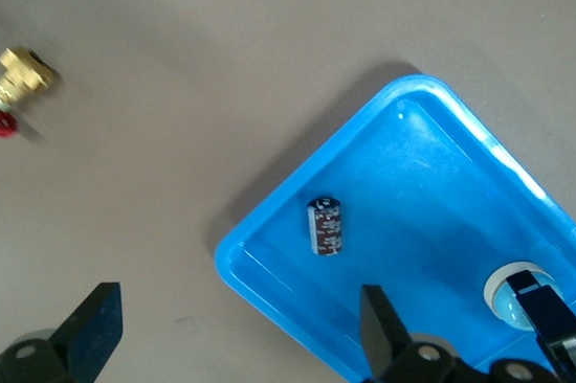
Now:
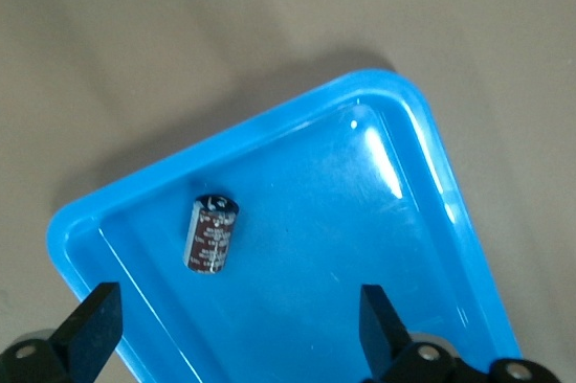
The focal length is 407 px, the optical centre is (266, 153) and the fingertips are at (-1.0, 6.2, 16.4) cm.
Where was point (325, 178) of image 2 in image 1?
[392, 159]
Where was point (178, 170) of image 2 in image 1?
[289, 191]
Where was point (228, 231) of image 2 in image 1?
[338, 220]
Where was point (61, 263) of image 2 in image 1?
[230, 280]
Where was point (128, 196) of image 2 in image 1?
[262, 219]
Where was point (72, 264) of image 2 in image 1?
[238, 278]
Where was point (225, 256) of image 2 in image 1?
[342, 238]
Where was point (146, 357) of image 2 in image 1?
[306, 328]
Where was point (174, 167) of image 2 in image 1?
[288, 189]
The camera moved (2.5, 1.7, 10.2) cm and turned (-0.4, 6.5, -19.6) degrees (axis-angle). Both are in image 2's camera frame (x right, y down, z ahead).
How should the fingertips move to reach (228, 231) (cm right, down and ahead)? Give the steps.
In image 1: (338, 220)
Lens distortion: small
With the camera's turn undone = (338, 220) rotated by (0.4, -6.5, 19.6) degrees = (266, 229)
Parallax in x = 266 − 228 = 38 px
Pixels from centre = 266 − 266 = 0 px
Depth = (focal length × move right − pixels from centre × move ahead) ÷ parallax = (407 × 2.5 − 0 × 10.2) ÷ 38 = (1017.5 − 0) ÷ 38 = 1017.5 ÷ 38 = 26.8 cm
Right of the camera = (x − centre x) × depth ÷ focal length = (228 − 266) × 26.8 ÷ 407 = -2.5 cm
Down from the camera = (y − centre y) × depth ÷ focal length = (231 − 153) × 26.8 ÷ 407 = 5.1 cm
Offset = (right, down, depth) − fingertips = (-2.5, 5.1, 26.8) − (-1.0, 6.2, 16.4) = (-1.5, -1.1, 10.4) cm
Between the fingers? no
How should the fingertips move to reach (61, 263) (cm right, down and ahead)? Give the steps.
In image 1: (230, 280)
Lens distortion: small
With the camera's turn undone = (230, 280) rotated by (0.4, -6.5, 19.6) degrees = (143, 252)
Parallax in x = 143 − 61 = 82 px
Pixels from centre = 143 − 266 = -123 px
Depth = (focal length × move right − pixels from centre × move ahead) ÷ parallax = (407 × 2.5 − (-123) × 10.2) ÷ 82 = (1017.5 − (-1254.6)) ÷ 82 = 2272.1 ÷ 82 = 27.7 cm
Right of the camera ≈ -14.1 cm
Down from the camera ≈ 7.6 cm
Offset = (right, down, depth) − fingertips = (-14.1, 7.6, 27.7) − (-1.0, 6.2, 16.4) = (-13.1, 1.4, 11.3) cm
Between the fingers? no
